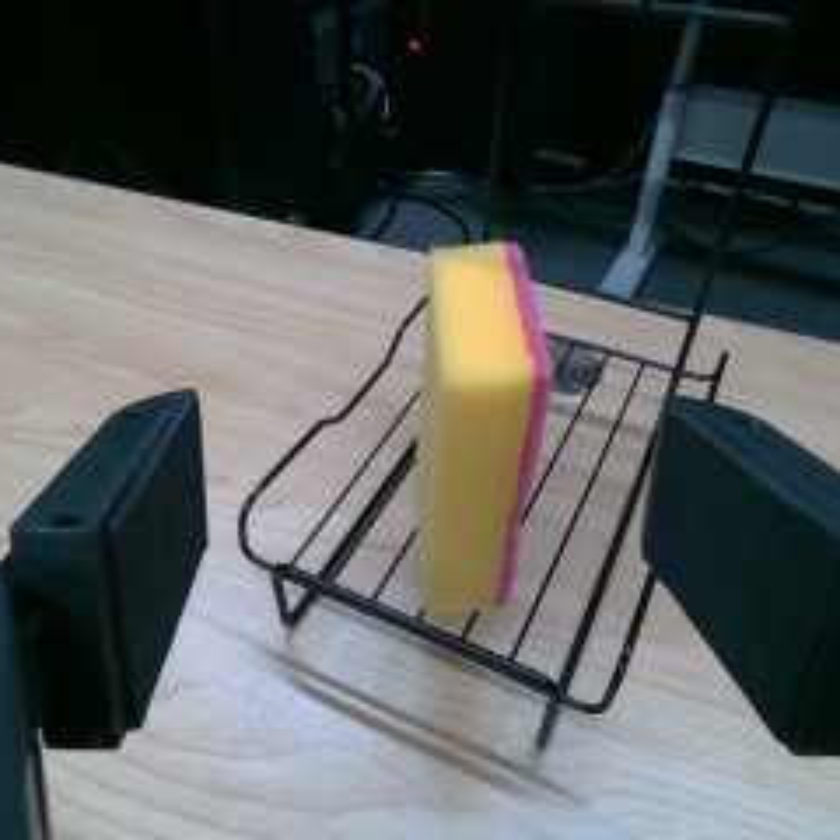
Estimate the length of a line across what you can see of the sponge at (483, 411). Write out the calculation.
Physical size ~ 12.5 cm
Endpoints: (468, 610), (496, 243)
Size in pixels = sqrt((496 - 468)**2 + (610 - 243)**2) = 368 px
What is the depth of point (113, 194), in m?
0.608
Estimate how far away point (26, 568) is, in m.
0.069
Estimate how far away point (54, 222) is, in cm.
57.7
